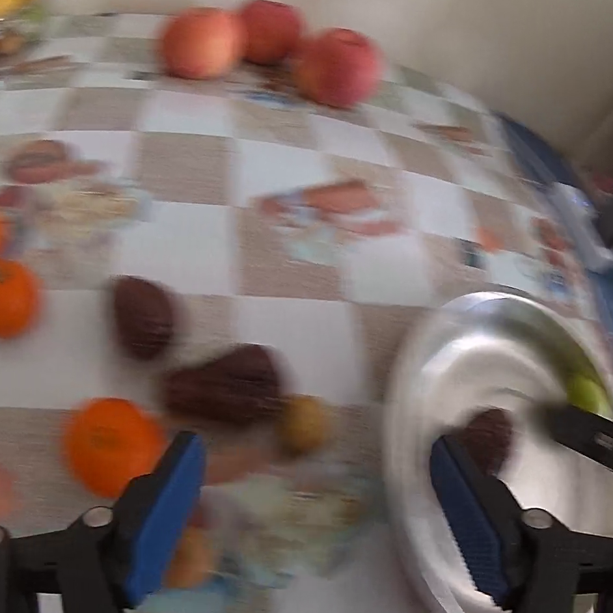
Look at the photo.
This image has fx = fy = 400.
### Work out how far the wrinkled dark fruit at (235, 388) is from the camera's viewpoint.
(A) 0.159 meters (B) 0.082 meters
A

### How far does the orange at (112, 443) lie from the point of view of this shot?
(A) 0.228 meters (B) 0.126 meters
B

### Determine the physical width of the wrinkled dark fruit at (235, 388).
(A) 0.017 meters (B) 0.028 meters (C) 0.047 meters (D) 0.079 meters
B

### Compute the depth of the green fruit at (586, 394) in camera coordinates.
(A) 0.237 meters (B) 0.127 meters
A

